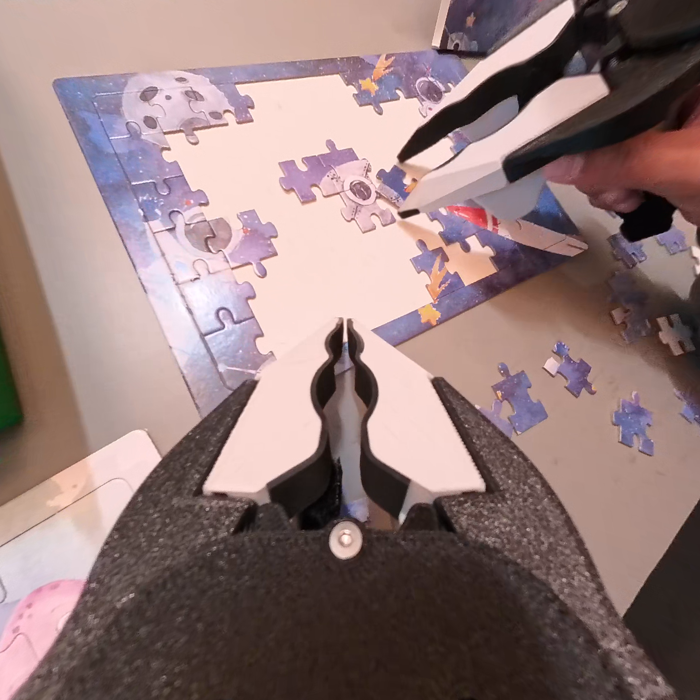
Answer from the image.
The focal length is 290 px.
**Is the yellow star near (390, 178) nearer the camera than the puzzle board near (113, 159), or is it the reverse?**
The puzzle board is the nearer one.

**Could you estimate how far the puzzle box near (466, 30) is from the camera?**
253 millimetres or so.

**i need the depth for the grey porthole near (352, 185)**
Roughly 198 millimetres.

